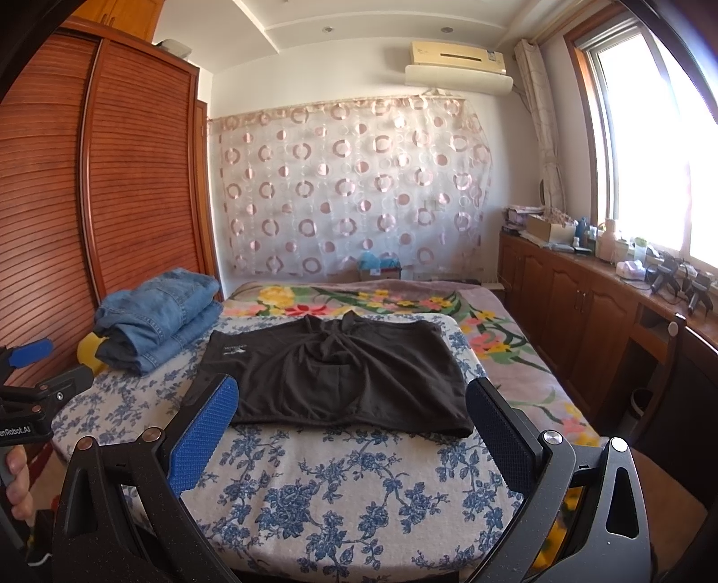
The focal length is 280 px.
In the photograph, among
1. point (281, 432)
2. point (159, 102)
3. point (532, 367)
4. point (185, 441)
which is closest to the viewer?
point (185, 441)

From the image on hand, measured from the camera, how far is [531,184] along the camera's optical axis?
6.156 feet

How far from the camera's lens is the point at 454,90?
5.533 ft

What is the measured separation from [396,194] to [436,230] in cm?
42.6

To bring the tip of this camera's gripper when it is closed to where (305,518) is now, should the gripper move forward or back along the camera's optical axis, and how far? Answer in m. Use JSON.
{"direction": "forward", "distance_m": 0.055}

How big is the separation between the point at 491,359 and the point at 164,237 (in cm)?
144.4

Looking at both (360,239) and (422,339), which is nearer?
(422,339)

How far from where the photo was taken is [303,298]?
1454 millimetres

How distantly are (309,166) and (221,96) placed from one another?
47.20 inches

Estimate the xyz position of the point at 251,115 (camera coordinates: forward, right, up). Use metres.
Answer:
(1.899, -0.858, 1.566)

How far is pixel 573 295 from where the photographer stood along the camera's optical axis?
112.1cm

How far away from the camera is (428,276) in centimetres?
221.8

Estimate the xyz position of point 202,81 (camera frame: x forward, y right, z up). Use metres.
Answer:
(1.667, -1.355, 1.970)

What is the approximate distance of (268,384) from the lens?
36.2 cm

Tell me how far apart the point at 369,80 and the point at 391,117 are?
40.6 centimetres

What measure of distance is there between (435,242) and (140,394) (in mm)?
2149

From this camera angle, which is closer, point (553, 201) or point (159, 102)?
point (159, 102)

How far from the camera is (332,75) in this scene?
1753mm

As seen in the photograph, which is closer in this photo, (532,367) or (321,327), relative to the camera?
(321,327)

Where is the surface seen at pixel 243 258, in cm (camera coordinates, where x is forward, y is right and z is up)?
(233.8, -96.5, 34.6)

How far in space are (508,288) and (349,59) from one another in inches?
91.76

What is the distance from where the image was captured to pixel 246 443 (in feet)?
0.88

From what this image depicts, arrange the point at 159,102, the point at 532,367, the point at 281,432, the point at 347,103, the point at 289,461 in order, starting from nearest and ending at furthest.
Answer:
the point at 289,461 < the point at 281,432 < the point at 532,367 < the point at 159,102 < the point at 347,103

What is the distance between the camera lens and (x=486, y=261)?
212.9cm

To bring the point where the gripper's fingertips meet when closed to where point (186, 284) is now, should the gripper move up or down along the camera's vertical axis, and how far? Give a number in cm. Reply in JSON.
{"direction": "up", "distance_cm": 6.2}

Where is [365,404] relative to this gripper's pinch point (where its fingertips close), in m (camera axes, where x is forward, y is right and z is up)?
(0.177, 0.016, -0.089)

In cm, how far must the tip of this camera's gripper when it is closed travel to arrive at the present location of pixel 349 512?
16.6
